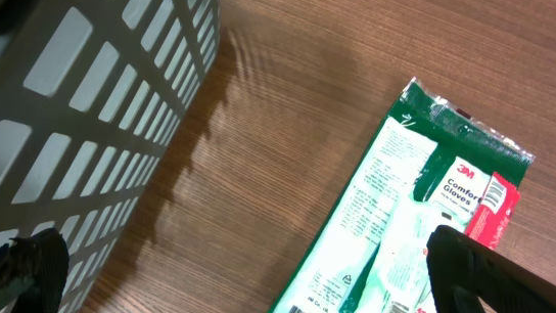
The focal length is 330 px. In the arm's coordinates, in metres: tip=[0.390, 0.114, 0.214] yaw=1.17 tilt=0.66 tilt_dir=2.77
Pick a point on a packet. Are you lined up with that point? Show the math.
Packet: pixel (432, 145)
Spot straight below the gripper: (259, 213)
Offset right in the picture ≈ 0.167 m
Offset up in the picture ≈ 0.065 m
Picture right, in the arm's axes = (cos(yaw), sin(yaw)) = (cos(1.17), sin(1.17)) = (0.390, 0.921)
Picture up, in the arm's axes = (-sin(yaw), cos(yaw)) = (-0.921, 0.390)
Move = offset right × picture right + offset up × picture up = 0.167 × (0.390, 0.921) + 0.065 × (-0.921, 0.390) = (0.005, 0.179) m
Target = tip + move = (0.390, 0.114) + (0.005, 0.179) = (0.395, 0.293) m
Distance to move = √(0.005² + 0.179²) = 0.179 m
Lined up (within 0.02 m)? 0.179 ≥ 0.02, so no
